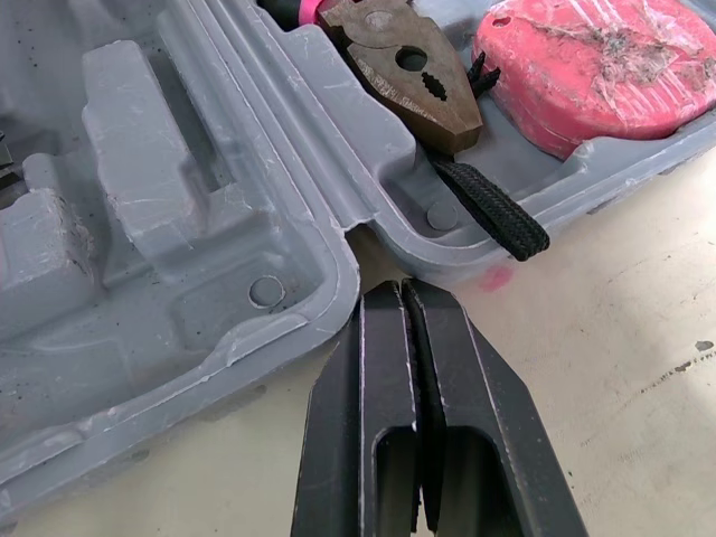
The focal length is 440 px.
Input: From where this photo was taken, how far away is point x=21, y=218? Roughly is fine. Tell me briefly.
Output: The distance between the lens and point x=21, y=218 is 98 mm.
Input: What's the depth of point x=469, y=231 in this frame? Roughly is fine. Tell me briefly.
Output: Measured from the camera, point x=469, y=231 is 96 mm away.
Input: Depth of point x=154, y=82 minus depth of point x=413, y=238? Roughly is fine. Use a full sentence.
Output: Along the optical axis, point x=154, y=82 is offset behind point x=413, y=238 by 21 mm.
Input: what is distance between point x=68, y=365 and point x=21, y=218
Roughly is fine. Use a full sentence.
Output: Taking depth into account, point x=68, y=365 and point x=21, y=218 are 35 mm apart.
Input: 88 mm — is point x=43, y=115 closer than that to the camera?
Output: No.
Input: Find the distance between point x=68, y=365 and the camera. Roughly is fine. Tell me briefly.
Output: Looking through the camera, point x=68, y=365 is about 97 mm away.
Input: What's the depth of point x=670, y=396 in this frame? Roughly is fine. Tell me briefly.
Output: The distance between the lens and point x=670, y=396 is 105 mm.
